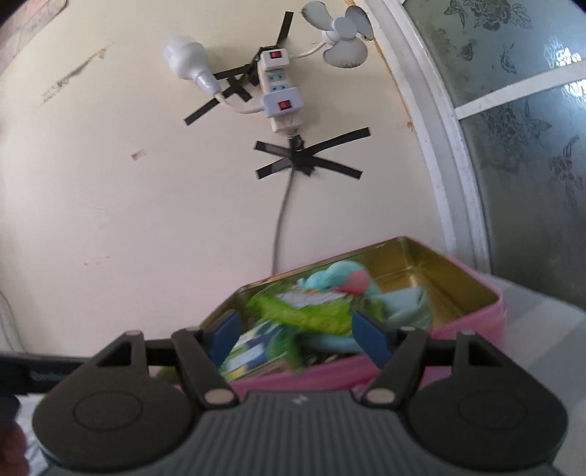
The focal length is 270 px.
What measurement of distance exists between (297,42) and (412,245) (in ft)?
1.499

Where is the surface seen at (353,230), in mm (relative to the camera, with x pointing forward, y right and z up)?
(515, 102, 45)

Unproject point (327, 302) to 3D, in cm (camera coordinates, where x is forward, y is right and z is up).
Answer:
(25.5, 2.6, -4.6)

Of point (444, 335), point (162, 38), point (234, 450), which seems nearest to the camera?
point (234, 450)

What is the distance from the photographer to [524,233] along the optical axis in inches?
13.42

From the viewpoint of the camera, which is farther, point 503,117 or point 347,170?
point 347,170

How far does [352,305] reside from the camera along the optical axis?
25.0 cm

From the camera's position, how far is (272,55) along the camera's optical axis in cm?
37.9

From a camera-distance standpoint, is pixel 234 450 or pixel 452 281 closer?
pixel 234 450

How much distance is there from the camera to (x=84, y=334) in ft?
1.653

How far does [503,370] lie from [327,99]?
525 mm

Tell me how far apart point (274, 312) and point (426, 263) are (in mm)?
219

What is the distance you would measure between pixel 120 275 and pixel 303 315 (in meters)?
0.459

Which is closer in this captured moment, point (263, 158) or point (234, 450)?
point (234, 450)

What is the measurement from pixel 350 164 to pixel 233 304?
33.0 centimetres

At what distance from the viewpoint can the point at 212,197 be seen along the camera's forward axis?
18.97 inches

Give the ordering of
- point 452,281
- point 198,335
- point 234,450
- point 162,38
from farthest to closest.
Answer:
point 162,38
point 452,281
point 198,335
point 234,450

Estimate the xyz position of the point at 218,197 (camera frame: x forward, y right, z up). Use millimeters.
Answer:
(483, -150, 104)

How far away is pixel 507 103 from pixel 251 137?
44.4 cm

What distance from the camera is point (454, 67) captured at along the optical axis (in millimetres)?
336

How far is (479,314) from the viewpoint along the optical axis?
0.143 m

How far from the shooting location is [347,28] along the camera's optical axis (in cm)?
30.3

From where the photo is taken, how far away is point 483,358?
0.069 metres
